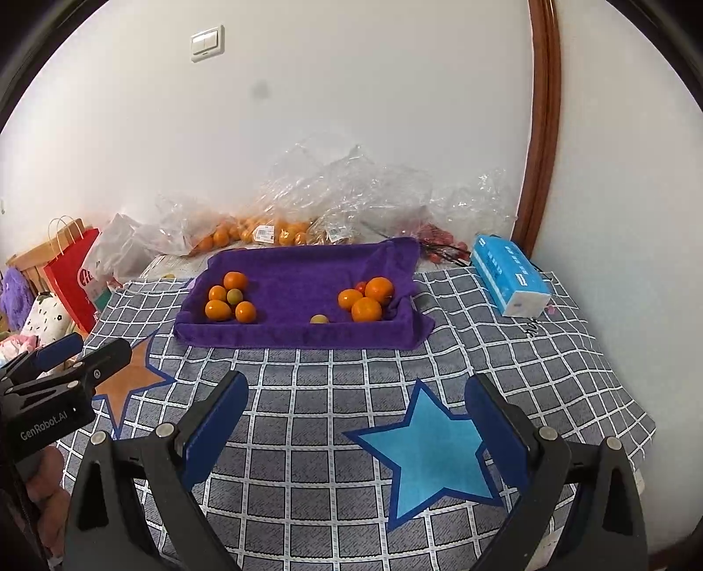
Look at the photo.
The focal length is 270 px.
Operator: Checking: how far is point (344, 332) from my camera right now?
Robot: 33.4 centimeters
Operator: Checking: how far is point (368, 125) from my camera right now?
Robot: 50.6 centimeters
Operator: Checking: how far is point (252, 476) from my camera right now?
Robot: 20.9 centimeters
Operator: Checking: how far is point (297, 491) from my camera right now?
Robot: 20.2 centimeters
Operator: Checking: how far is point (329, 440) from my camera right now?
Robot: 24.3 centimeters
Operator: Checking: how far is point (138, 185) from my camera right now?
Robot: 54.3 centimeters
